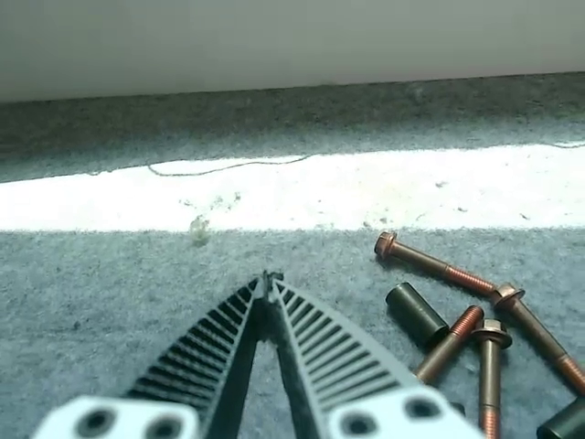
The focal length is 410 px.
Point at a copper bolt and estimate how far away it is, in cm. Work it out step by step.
Pixel: (387, 247)
Edge pixels: (378, 240), (482, 295)
Size in the image = sqrt((482 - 378)^2 + (295 - 240)^2) = 118 px
True size ≈ 7.0 cm
Depth = focal length * true size / size in the image = 410 * 7.0 / 118 = 24.3 cm
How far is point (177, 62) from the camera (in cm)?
44.1
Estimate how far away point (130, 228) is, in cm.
31.1
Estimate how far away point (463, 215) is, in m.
0.30
